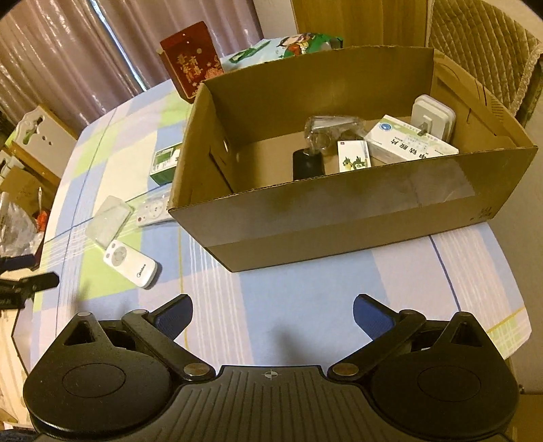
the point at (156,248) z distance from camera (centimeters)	32.5
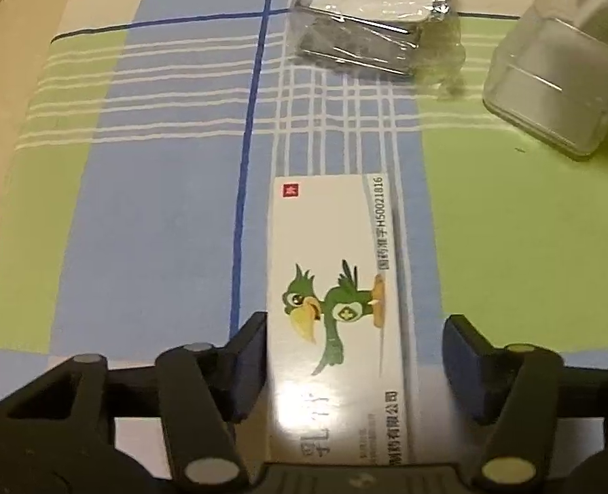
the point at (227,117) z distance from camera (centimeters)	21.1
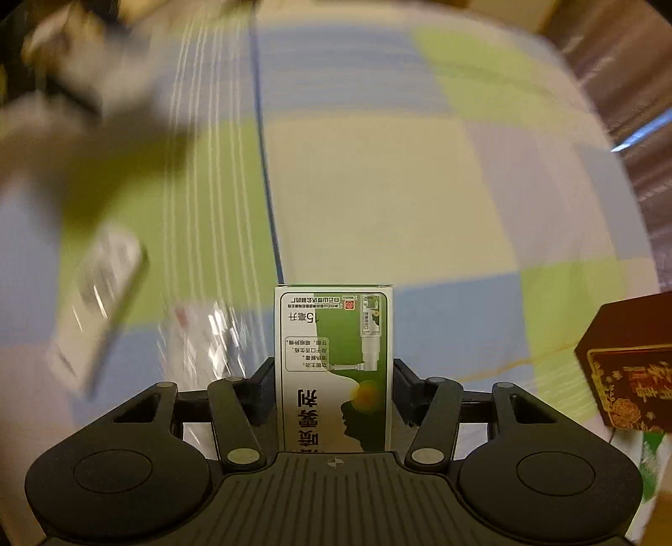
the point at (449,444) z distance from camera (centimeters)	6.0
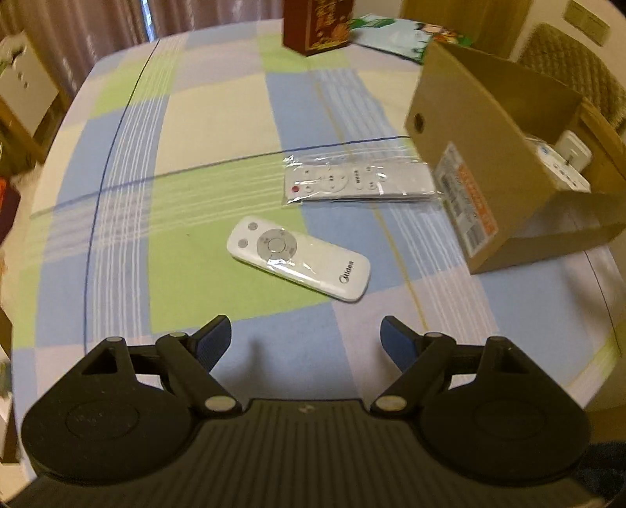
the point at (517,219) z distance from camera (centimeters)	17.4
